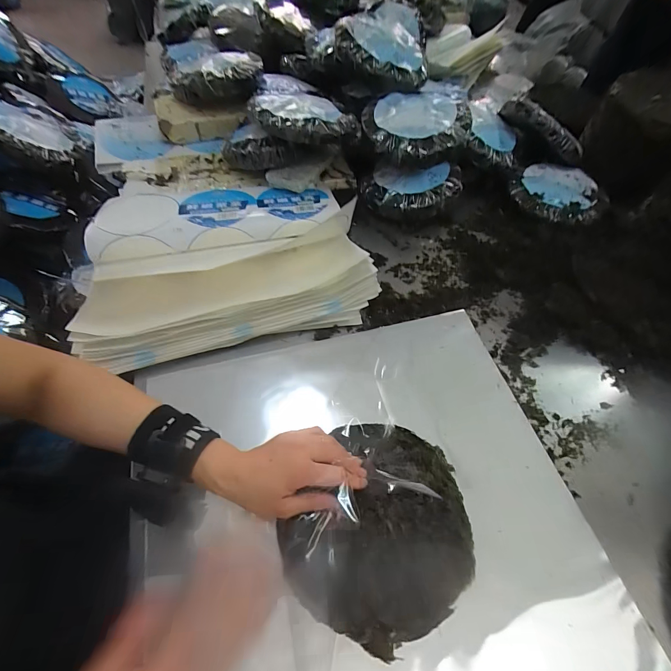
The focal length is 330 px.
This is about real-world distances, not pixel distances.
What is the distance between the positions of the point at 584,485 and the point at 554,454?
0.154ft

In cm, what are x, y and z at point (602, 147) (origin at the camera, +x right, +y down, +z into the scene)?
(56.0, -39.4, 69.5)

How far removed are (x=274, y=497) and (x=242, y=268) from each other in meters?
0.36

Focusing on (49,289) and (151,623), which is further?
(49,289)

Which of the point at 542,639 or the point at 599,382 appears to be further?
the point at 599,382

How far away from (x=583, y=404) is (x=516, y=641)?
0.31 metres

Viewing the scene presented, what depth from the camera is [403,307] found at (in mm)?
558

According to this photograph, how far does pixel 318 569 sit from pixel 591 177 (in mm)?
883

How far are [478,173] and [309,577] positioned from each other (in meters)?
0.76

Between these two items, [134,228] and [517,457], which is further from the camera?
[134,228]

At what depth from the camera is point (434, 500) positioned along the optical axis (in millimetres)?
367

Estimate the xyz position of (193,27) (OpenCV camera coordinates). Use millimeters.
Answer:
(-360, -781, 841)

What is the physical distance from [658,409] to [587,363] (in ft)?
0.34

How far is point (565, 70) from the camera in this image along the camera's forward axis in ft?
6.29

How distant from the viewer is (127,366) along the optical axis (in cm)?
45.8

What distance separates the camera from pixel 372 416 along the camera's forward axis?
47.2 cm

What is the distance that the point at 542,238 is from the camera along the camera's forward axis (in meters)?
0.64

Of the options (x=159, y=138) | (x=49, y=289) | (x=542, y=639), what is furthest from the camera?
(x=159, y=138)

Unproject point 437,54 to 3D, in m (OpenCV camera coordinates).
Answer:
(0.318, -0.874, 1.031)

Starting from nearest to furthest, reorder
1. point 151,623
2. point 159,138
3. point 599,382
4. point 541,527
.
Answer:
point 151,623 → point 541,527 → point 599,382 → point 159,138

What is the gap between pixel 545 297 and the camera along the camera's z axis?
58.1 cm

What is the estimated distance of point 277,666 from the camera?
314 mm

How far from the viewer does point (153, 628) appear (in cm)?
22.6
